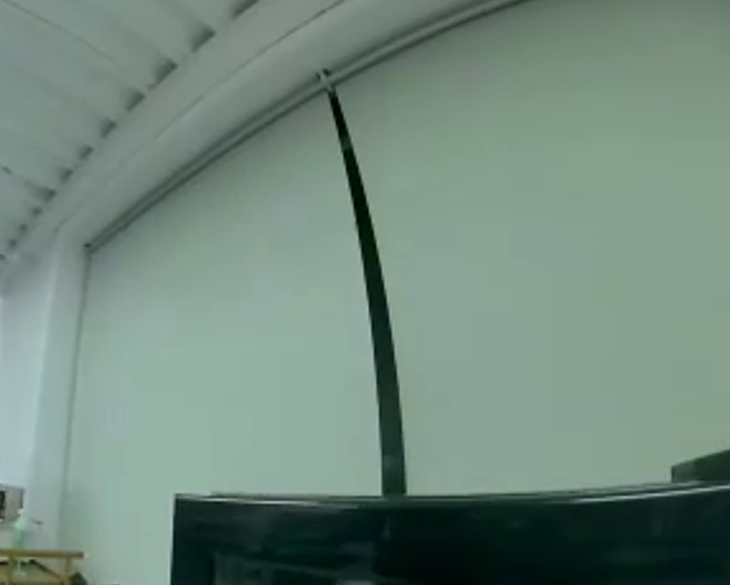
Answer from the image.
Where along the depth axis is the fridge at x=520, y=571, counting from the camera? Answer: about 0.15 metres
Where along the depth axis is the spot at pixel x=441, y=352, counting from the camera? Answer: about 1.06 metres
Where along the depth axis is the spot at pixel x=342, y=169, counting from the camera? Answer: about 1.41 metres
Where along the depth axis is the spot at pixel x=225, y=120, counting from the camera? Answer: about 1.67 metres
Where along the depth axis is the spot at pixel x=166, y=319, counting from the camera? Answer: about 1.48 metres
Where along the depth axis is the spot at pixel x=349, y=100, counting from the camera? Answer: about 1.54 metres
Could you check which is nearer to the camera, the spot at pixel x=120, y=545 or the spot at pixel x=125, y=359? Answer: the spot at pixel x=120, y=545
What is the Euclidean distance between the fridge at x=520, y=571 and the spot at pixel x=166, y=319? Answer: about 1.60 metres
